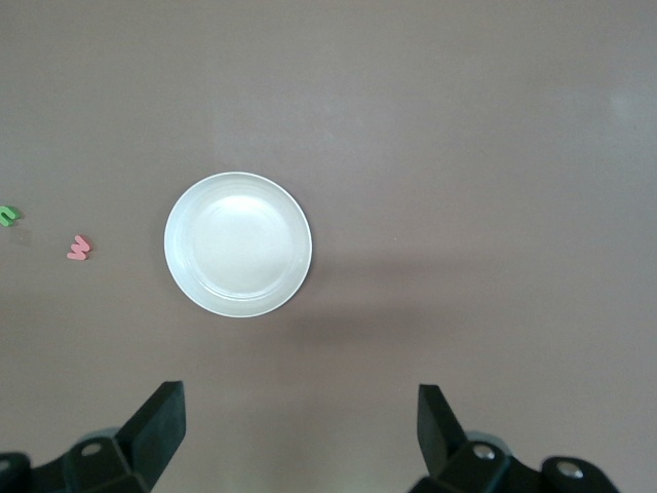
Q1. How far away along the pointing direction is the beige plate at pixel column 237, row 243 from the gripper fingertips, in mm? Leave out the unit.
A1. 398

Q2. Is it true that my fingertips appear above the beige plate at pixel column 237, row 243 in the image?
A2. no

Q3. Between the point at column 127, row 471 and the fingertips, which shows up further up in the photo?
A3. the fingertips

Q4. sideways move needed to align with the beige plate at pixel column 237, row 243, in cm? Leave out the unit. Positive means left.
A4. 11.6

